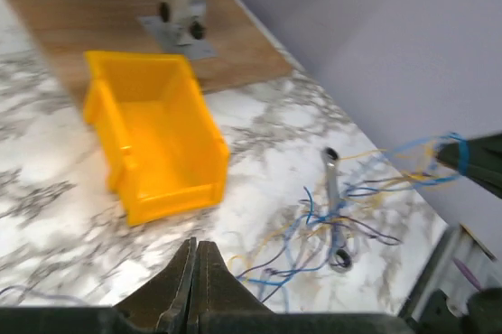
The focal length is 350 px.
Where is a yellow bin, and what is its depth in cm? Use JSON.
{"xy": [165, 149], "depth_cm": 45.4}
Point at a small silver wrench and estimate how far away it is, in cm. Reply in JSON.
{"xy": [340, 259], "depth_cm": 50.0}
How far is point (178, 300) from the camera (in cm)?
8.5
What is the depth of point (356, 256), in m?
0.520
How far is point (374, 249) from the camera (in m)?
0.544
